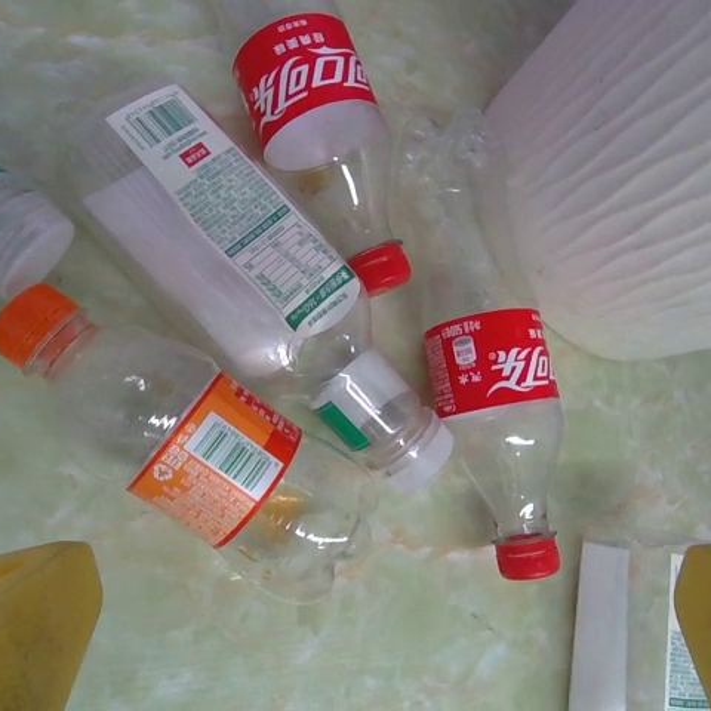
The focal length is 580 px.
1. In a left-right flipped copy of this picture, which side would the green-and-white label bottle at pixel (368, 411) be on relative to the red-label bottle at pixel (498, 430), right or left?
right
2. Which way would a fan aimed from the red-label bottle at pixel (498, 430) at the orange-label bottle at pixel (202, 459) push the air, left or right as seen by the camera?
left
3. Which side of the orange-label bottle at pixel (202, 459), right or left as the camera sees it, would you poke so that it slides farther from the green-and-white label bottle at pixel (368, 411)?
right
